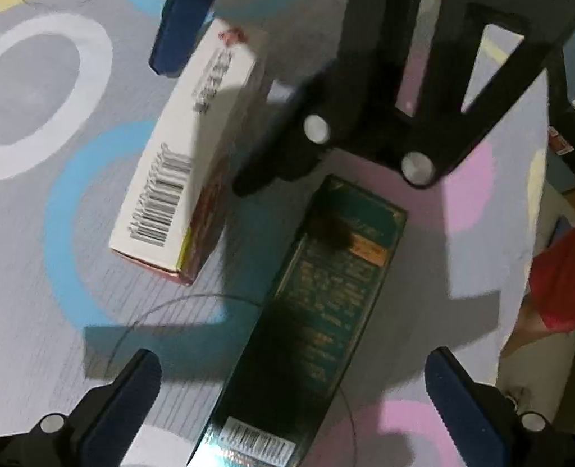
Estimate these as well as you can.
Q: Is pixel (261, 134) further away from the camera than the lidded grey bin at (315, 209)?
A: not in this picture
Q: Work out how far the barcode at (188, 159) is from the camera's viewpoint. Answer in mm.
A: 110 mm
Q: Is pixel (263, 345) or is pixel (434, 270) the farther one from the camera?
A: pixel (434, 270)
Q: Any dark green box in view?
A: yes
